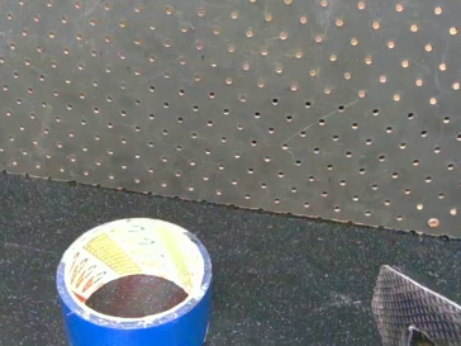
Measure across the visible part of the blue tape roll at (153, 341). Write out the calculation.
True span ≈ 8.6 cm
Opposite edges: (58, 294), (210, 294)
Span in pixels = 210 − 58 = 152 px
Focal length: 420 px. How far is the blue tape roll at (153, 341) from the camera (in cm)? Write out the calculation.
Depth = focal length × true span / span in pixels = 420 × 8.6 / 152 = 23.8 cm
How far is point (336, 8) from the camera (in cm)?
29.6
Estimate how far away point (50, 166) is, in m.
0.41
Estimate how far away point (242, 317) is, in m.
0.28
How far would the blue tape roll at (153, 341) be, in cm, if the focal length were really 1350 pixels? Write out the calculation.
Depth = focal length × true span / span in pixels = 1350 × 8.6 / 152 = 76.4 cm
